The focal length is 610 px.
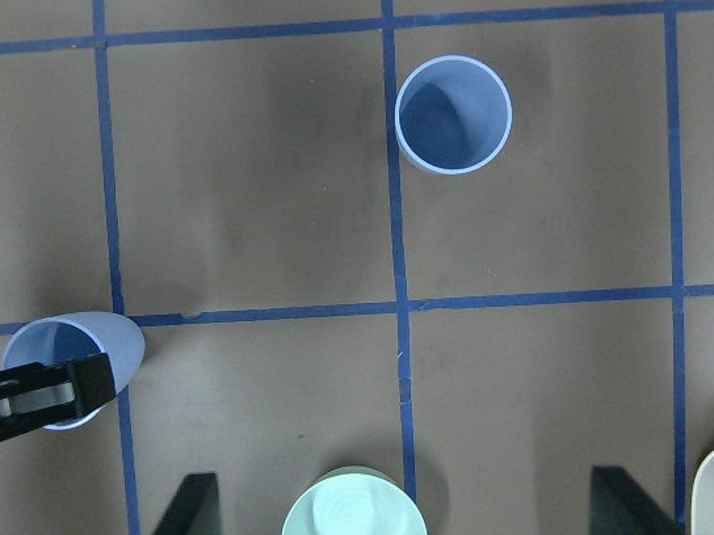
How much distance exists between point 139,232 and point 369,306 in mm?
207

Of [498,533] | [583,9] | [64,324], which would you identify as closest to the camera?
[64,324]

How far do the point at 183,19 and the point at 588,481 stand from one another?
530 mm

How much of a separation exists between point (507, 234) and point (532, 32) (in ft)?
0.557

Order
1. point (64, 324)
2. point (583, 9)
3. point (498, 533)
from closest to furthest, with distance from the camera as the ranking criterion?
1. point (64, 324)
2. point (583, 9)
3. point (498, 533)

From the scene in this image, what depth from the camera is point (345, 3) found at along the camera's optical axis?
0.508m

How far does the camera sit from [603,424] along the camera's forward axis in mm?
535

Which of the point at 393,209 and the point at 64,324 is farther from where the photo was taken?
the point at 393,209

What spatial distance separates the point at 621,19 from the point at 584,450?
37.0cm

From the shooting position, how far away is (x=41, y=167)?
20.48 inches

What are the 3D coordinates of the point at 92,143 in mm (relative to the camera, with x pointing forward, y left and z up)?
(518, 225, 106)

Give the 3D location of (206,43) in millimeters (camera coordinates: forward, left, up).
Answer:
(512, 126, 188)

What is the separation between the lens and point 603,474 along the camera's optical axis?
0.455 feet

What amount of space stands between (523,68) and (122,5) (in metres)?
0.340

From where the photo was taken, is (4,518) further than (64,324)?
Yes

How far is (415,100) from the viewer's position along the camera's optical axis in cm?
50.8

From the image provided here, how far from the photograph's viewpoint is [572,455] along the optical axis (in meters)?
0.537

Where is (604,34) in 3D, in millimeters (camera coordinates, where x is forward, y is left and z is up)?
(509, -207, 195)

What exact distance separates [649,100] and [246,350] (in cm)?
40.4

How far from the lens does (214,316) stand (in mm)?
529

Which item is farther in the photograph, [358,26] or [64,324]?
[358,26]

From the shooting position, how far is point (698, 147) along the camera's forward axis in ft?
1.693

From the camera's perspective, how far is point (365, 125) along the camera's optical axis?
1.693 ft
